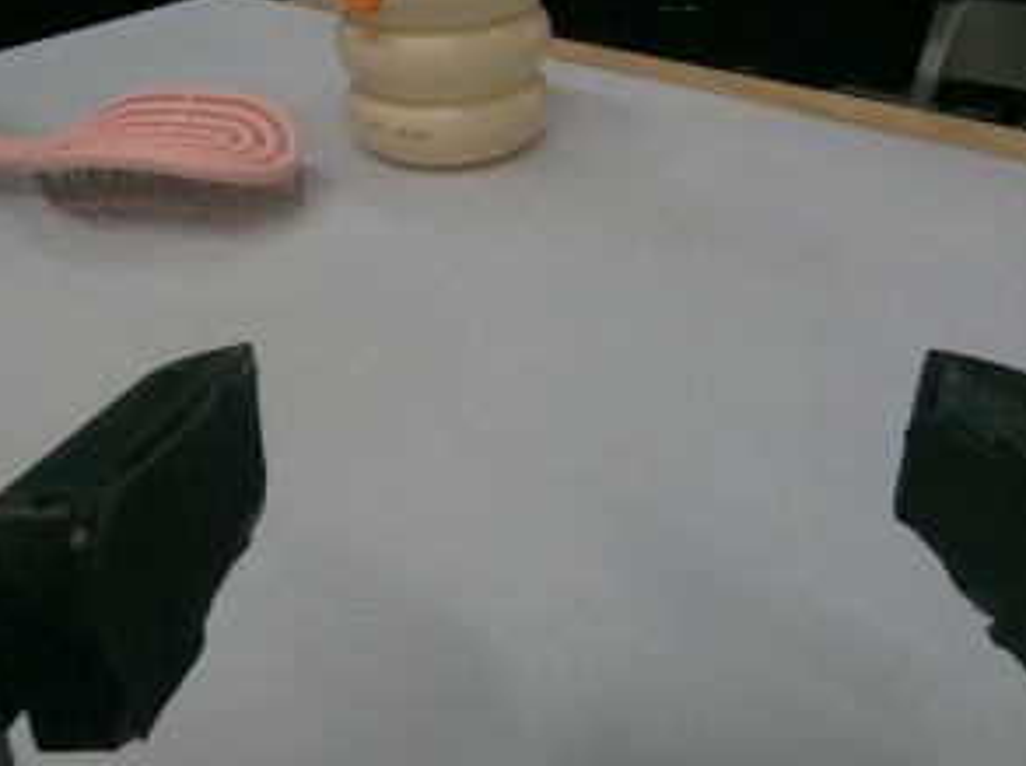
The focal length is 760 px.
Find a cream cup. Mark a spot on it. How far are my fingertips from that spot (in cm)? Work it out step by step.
Where the fingertips would meet: at (563, 389), depth ≈ 11.2 cm
Cream cup: at (442, 43), depth ≈ 32.6 cm
Ahead = object depth - fingertip depth = 32.6 - 11.2 = 21.4 cm
Right of the fingertips ≈ -3.4 cm
Down from the fingertips ≈ -13.6 cm
Distance = sqrt(ahead^2 + right^2 + down^2) = sqrt(21.4^2 + (-3.4)^2 + (-13.6)^2) = 25.6 cm
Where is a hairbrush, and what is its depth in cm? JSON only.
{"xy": [92, 145], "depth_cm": 32.5}
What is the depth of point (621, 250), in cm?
30.4
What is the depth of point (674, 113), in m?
0.416
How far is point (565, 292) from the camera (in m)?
0.281
